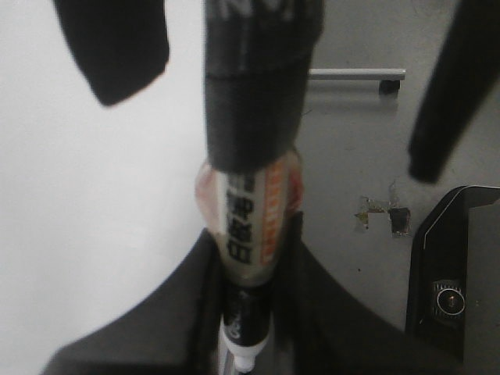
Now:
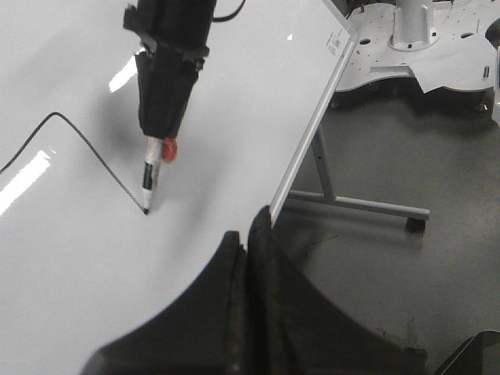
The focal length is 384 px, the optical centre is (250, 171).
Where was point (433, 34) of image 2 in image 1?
out of view
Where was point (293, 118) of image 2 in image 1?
hidden
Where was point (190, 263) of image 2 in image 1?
hidden
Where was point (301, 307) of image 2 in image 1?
on the gripper
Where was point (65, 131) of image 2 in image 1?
out of view
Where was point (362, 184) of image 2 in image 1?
[330, 47]
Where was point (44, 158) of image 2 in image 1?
out of view
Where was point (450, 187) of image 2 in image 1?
[423, 36]
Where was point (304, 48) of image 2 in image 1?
out of view
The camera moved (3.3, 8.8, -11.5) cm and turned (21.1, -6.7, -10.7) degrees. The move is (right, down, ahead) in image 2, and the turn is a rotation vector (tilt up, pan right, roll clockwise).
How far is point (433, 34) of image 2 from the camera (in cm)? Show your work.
Same point in image 1: out of view, so can't triangulate
Estimated depth ≈ 159.3 cm
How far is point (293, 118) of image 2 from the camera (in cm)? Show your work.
Same point in image 1: hidden, so can't triangulate
Estimated depth ≈ 51.2 cm
